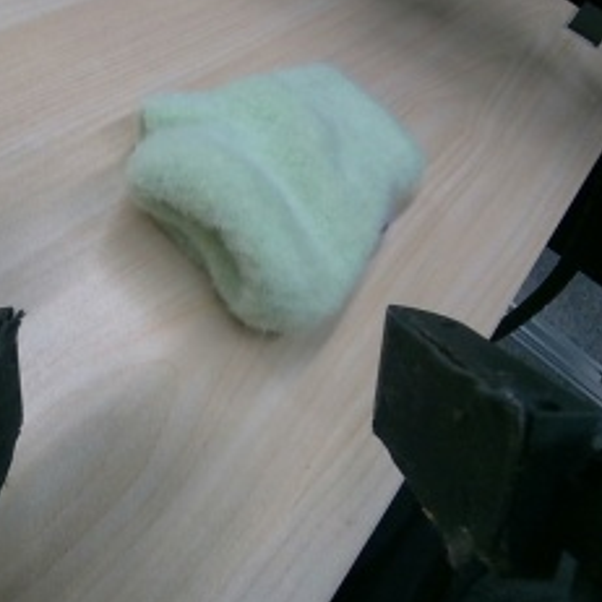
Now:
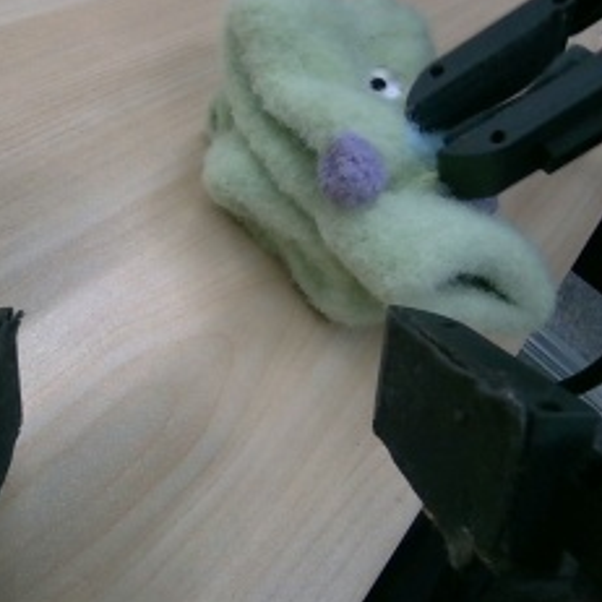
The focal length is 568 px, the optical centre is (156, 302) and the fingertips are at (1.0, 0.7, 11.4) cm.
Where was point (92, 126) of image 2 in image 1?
[34, 149]
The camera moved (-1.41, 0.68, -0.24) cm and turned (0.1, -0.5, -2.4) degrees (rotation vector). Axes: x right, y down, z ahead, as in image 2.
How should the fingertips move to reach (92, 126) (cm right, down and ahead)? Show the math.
In image 1: (34, 149)
Lens distortion: small
Corrected for the turn = (34, 149) rotated by (-0.1, 0.5, 2.4) degrees = (46, 145)
Disparity in x = 46 − 92 = -46 px
Pixels from centre = 46 − 156 = -110 px
Depth = (focal length × move right − pixels from centre × move ahead) ÷ disparity = (568 × (-1.41) − (-110) × (-0.24)) ÷ (-46) = (-800.88 − 26.4) ÷ (-46) = -827.28 ÷ (-46) = 18.0 cm
Right of the camera = (x − centre x) × depth ÷ focal length = (92 − 156) × 18.0 ÷ 568 = -2.0 cm
Down from the camera = (y − centre y) × depth ÷ focal length = (126 − 302) × 18.0 ÷ 568 = -5.6 cm
Offset = (right, down, depth) − fingertips = (-2.0, -5.6, 18.0) − (1.0, 0.7, 11.4) = (-3.0, -6.3, 6.6) cm
Would the fingertips close on that exact spot? no
